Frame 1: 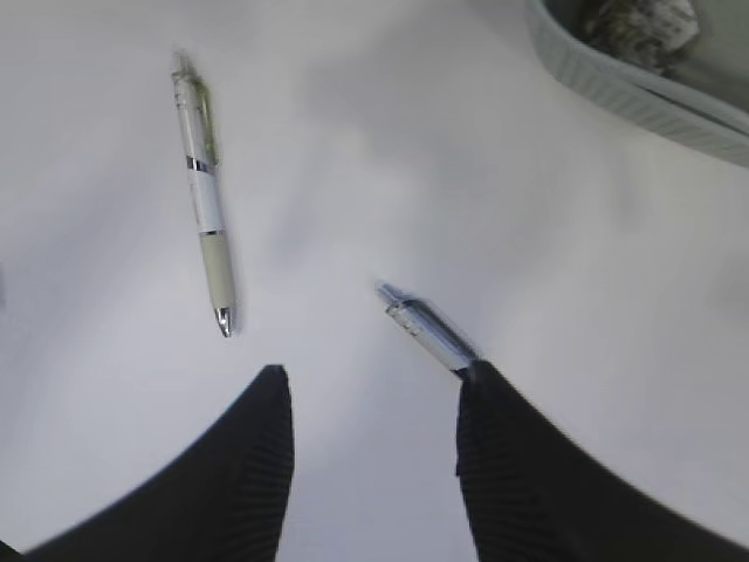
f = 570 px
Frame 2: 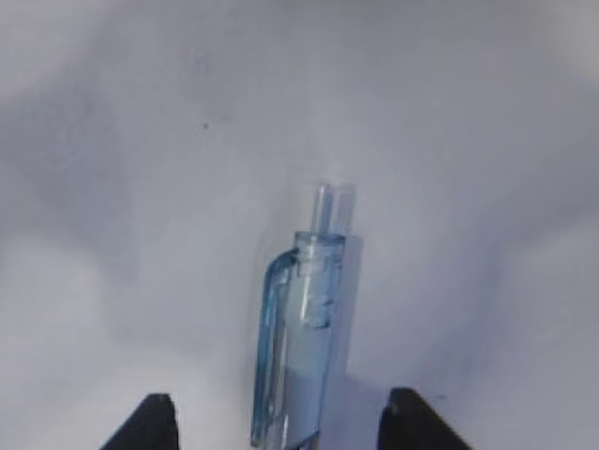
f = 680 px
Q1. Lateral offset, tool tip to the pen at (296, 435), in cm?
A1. 0.5 cm to the right

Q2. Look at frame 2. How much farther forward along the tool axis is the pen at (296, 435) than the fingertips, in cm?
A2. 1.7 cm

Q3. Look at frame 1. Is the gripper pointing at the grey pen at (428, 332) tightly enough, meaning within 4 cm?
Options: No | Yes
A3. No

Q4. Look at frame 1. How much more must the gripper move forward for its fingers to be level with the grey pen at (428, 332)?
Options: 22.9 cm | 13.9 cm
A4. 13.9 cm

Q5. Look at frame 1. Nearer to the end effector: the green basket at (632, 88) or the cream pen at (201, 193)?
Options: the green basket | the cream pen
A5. the green basket

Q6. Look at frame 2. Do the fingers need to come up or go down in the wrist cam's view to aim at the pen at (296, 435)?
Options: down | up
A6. down

